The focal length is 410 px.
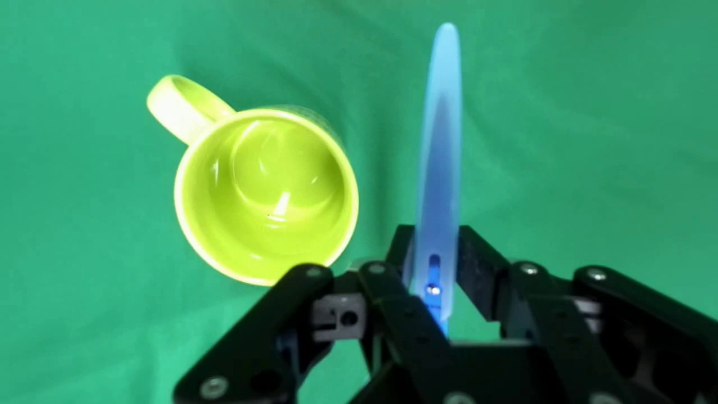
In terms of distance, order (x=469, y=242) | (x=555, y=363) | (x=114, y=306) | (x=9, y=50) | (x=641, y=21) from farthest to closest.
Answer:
(x=114, y=306) → (x=641, y=21) → (x=9, y=50) → (x=469, y=242) → (x=555, y=363)

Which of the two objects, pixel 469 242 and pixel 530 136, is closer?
pixel 469 242

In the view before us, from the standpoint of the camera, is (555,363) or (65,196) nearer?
(555,363)

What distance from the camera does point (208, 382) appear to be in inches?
3.25

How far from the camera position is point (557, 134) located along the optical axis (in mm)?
295

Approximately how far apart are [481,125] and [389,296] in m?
0.21

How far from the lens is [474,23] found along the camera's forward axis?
0.885ft

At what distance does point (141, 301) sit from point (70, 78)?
6.27 inches

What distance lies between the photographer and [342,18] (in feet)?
0.86

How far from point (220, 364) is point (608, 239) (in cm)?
32.1

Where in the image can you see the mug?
(224, 224)

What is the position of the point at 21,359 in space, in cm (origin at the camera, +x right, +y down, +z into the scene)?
(-25.6, 11.7, 31.1)

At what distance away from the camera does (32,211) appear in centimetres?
28.2

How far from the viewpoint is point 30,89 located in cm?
26.1

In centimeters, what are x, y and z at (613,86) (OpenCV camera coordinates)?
(17.7, -8.2, 28.8)

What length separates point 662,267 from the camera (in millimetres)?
330

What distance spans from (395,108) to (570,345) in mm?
217

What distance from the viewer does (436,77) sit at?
0.16 metres
